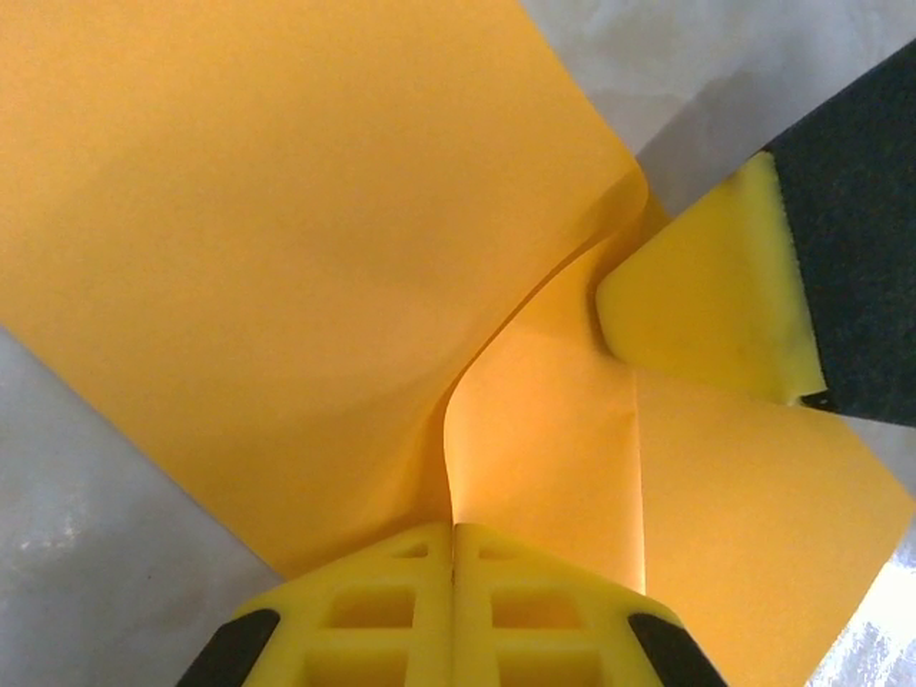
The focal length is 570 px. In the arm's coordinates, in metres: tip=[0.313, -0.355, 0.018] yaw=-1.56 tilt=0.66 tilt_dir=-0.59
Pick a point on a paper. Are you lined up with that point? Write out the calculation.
Paper: pixel (286, 245)
Spot straight below the gripper: (447, 550)
Error right in the picture ≈ -0.028 m
Error up in the picture ≈ 0.049 m
Picture right, in the arm's axes = (cos(yaw), sin(yaw)) = (cos(-1.56), sin(-1.56)) = (0.011, -1.000)
Picture up, in the arm's axes = (-sin(yaw), cos(yaw)) = (1.000, 0.011)
Move = error right · picture right + error up · picture up = -0.028 · (0.011, -1.000) + 0.049 · (1.000, 0.011) = (0.049, 0.029) m
Goal = tip + move = (0.313, -0.355) + (0.049, 0.029) = (0.362, -0.326) m
Length of the move = √(0.049² + 0.029²) = 0.057 m
Lined up (within 0.02 m)? 0.057 ≥ 0.02, so no
